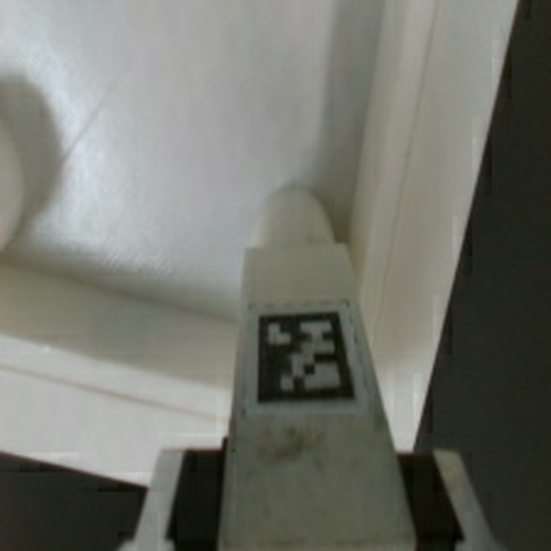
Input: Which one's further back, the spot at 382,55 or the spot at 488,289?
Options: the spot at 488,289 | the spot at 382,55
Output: the spot at 488,289
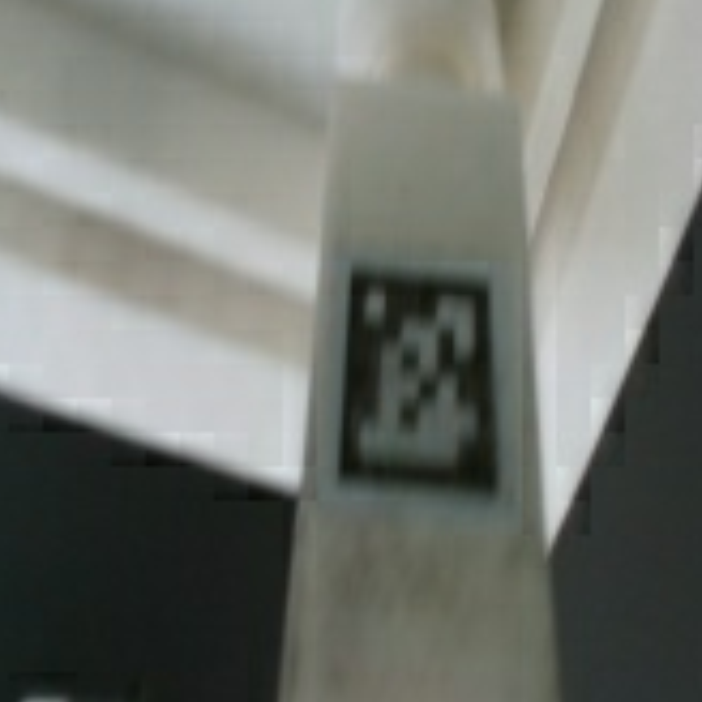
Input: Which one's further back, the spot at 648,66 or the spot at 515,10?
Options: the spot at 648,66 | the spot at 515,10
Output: the spot at 515,10
